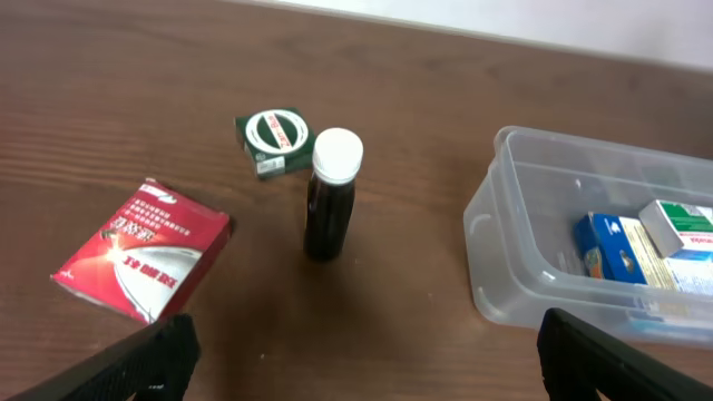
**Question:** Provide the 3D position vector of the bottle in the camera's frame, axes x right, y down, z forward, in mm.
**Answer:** (-12, -29, 215)

